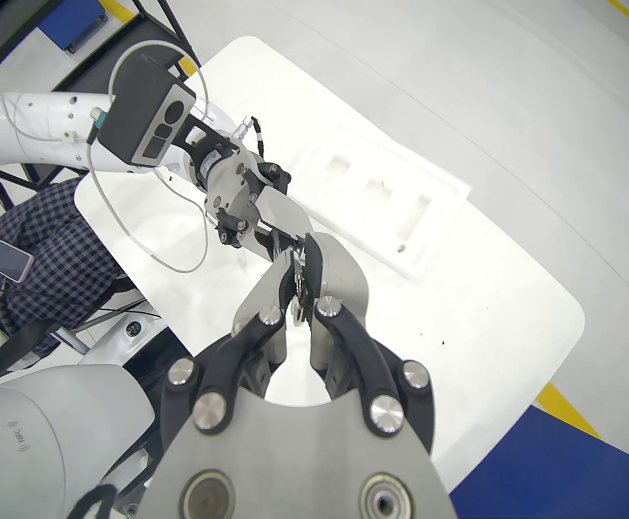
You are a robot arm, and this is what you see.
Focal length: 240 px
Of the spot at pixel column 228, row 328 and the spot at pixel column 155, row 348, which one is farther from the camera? the spot at pixel column 155, row 348
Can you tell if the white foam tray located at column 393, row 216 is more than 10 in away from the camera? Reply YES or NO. YES
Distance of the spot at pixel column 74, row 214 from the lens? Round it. 24 in
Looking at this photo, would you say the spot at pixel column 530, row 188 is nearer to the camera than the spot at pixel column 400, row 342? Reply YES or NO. NO
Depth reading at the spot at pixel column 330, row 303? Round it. 3 in
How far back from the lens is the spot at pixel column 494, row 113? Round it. 45 in
